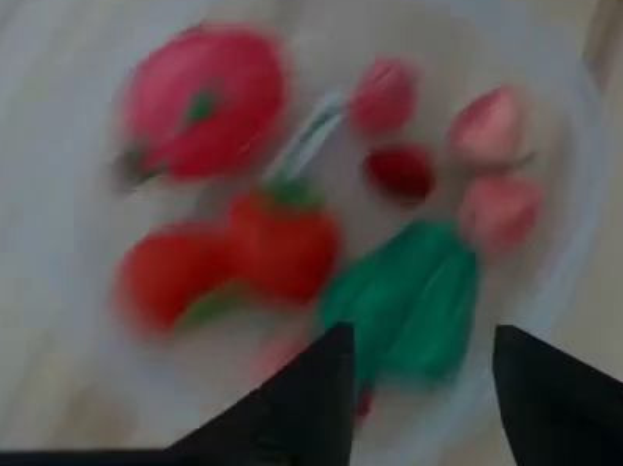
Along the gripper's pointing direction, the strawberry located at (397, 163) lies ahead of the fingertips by 0.09 meters.
